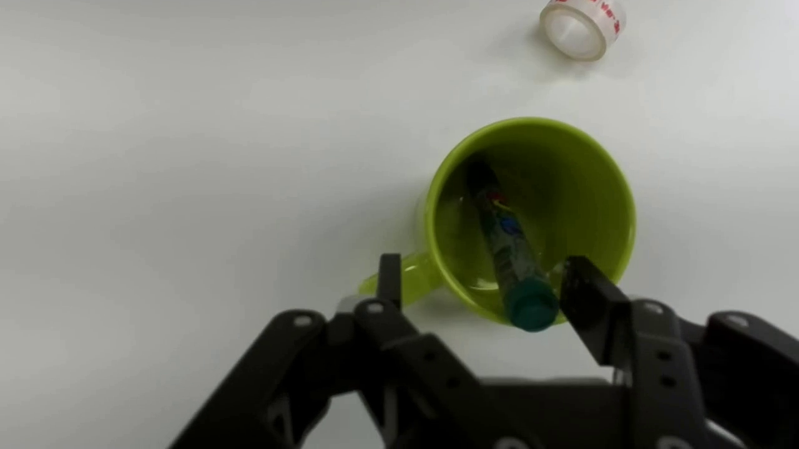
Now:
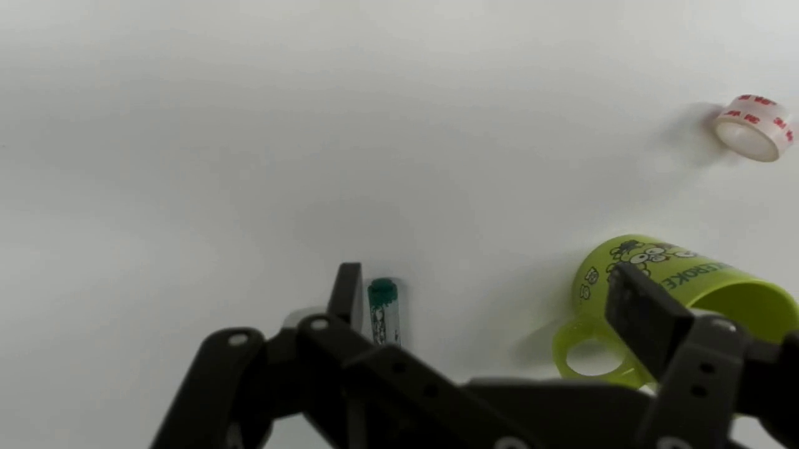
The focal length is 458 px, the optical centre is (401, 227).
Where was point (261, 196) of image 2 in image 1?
[36, 120]
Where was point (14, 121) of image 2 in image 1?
out of view
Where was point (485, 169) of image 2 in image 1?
[284, 87]
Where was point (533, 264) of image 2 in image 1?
[353, 197]
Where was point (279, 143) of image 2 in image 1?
[59, 64]
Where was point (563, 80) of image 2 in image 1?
out of view
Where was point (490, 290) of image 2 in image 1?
[304, 229]
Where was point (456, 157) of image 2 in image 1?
[251, 75]
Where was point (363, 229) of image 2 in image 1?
[149, 156]
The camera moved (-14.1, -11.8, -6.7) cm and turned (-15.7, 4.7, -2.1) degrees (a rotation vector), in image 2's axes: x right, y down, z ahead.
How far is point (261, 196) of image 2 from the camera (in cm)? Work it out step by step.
In image 1: (36, 120)
Lens distortion: small
With the camera's turn undone = (36, 120) rotated by (15.7, -4.7, 2.1) degrees = (-74, -59)
Shift in x = -74 - 261 = -335 px
Pixels from centre = -74 - 401 = -475 px
Depth = (focal length * move right - pixels from centre * move ahead) / shift = (458 * (-14.1) - (-475) * (-6.7)) / (-335) = (-6457.8 - 3182.5) / (-335) = -9640.3 / (-335) = 28.8 cm
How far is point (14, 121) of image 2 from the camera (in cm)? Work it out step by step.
In image 1: out of view, so can't triangulate
Depth ~ 26.2 cm
